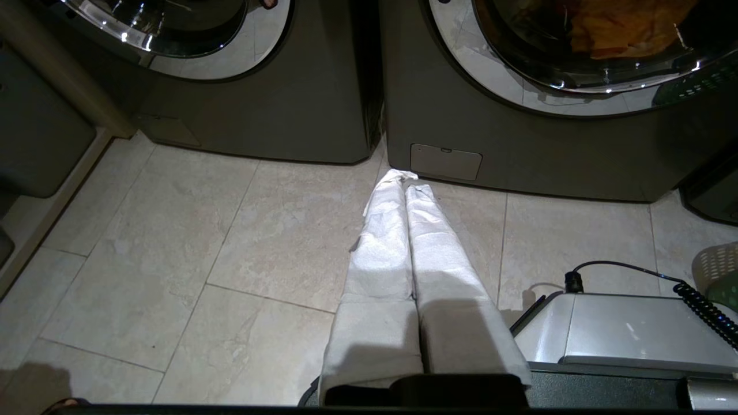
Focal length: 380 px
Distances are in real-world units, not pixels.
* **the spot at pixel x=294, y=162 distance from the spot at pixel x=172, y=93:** 0.387 m
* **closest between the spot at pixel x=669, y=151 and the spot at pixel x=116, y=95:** The spot at pixel x=669, y=151
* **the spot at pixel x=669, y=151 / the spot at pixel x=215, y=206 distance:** 1.181 m
